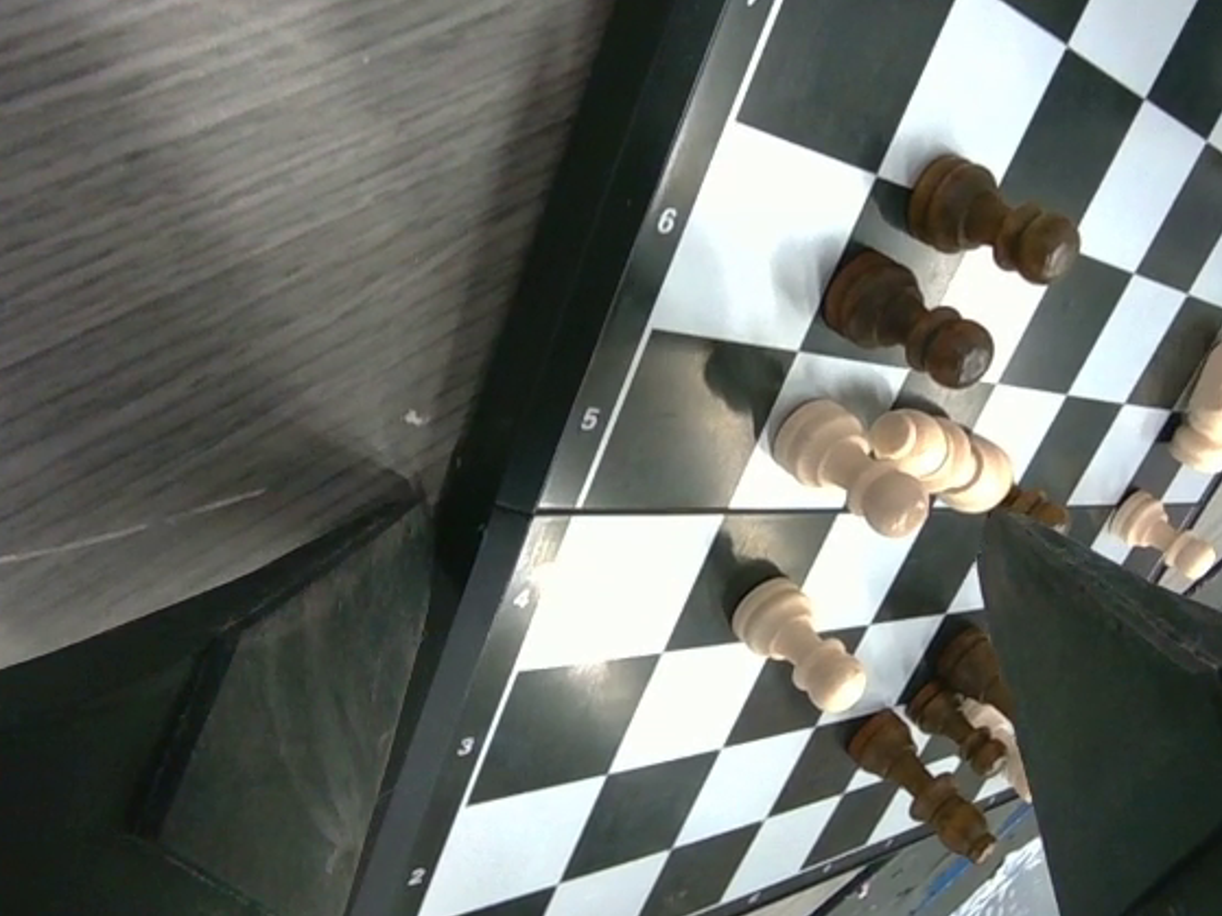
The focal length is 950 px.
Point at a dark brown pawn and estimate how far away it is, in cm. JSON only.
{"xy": [877, 315], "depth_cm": 16.0}
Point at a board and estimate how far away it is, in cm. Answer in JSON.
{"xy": [1102, 33], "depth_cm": 17.2}
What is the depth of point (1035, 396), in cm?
22.6
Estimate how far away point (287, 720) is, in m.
0.099
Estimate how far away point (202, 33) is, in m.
0.103
